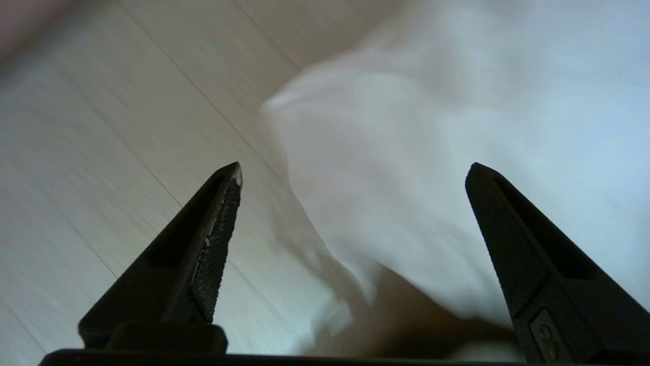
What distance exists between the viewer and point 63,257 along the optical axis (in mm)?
557

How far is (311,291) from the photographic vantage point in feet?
1.777

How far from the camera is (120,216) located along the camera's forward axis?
551mm

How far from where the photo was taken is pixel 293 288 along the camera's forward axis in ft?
1.777

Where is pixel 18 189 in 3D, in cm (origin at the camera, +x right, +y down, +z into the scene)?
(-53.8, 0.4, 56.8)

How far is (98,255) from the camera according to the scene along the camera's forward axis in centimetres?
55.4

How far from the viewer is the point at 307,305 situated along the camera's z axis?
538mm

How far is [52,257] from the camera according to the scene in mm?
558

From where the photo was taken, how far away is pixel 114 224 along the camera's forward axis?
551 millimetres

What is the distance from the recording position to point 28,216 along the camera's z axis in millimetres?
564

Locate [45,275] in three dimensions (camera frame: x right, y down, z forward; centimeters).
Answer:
(-48.3, 15.1, 56.0)
